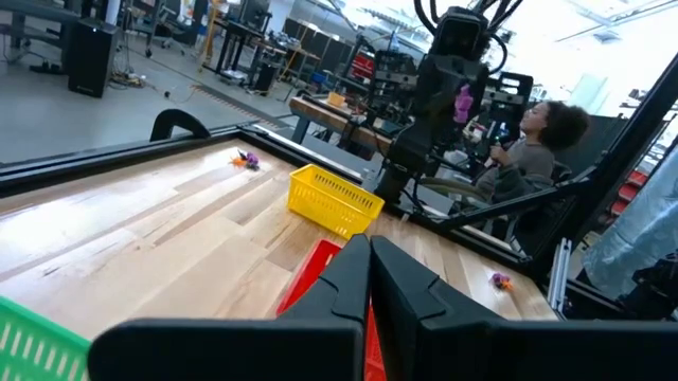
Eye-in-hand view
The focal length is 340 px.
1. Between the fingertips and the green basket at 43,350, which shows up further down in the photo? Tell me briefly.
In the photo, the green basket at 43,350 appears further down.
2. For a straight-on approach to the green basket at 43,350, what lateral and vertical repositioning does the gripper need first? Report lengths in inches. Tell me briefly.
The move is 7 inches to the left and 3 inches down.
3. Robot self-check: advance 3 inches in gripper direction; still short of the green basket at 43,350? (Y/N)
N
